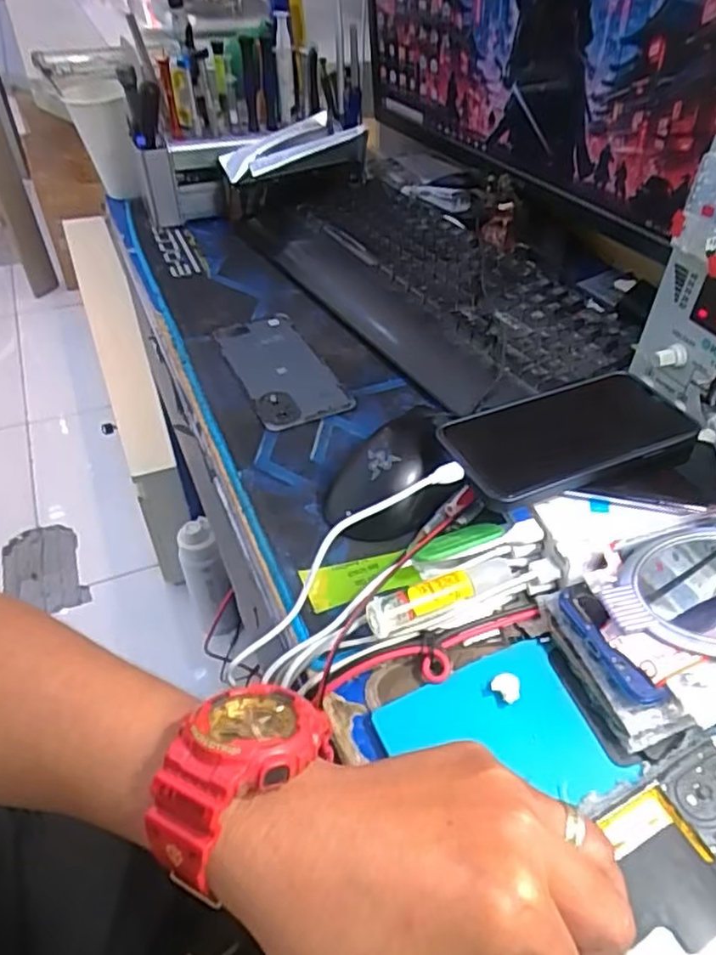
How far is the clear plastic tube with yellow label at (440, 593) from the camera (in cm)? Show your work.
Edge pixels: (367, 623), (512, 568)
Actual span ≈ 8.6 cm
Apparent span = √((512 - 367)² + (623 - 568)²) = 155 px
Focal length ≈ 660 px
Distance from the camera = focal length × actual span / apparent span = 660 × 8.6 / 155 = 36.6 cm
